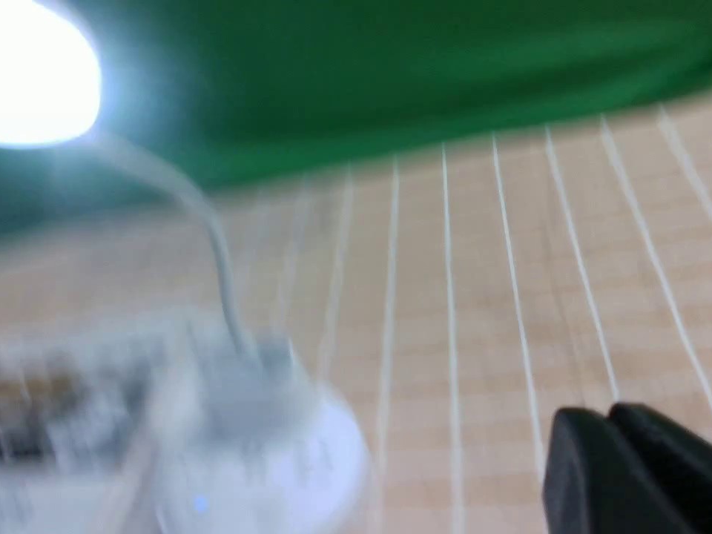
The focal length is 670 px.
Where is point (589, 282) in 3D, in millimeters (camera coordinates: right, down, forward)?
(168, 12, 485)

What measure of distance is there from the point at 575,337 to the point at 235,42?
1.369ft

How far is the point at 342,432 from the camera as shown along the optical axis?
1.366 feet

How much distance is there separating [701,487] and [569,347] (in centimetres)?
37.6

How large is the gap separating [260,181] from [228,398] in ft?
1.268

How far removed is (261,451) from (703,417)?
261 millimetres

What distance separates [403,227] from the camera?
0.611 metres

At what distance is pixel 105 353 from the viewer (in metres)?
0.542

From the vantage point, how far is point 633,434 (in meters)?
0.099

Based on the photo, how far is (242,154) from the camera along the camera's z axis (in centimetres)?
72.9

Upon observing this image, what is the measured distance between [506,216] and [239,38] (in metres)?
0.303

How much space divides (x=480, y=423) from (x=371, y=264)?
200mm

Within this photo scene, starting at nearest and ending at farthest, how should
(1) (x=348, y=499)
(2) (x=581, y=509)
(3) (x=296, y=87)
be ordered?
(2) (x=581, y=509), (1) (x=348, y=499), (3) (x=296, y=87)

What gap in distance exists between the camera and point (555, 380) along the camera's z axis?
0.432 m

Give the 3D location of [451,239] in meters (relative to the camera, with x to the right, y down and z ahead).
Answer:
(0.082, -0.023, 0.576)

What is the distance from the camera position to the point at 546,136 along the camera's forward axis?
25.45 inches

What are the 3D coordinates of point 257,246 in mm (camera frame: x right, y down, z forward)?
(-97, -20, 662)

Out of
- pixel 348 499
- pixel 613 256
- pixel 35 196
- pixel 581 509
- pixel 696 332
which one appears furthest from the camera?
pixel 35 196

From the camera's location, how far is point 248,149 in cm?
72.5

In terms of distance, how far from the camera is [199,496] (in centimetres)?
41.0

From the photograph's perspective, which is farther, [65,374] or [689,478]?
[65,374]

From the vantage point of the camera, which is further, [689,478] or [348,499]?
[348,499]

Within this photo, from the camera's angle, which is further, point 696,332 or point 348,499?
point 696,332
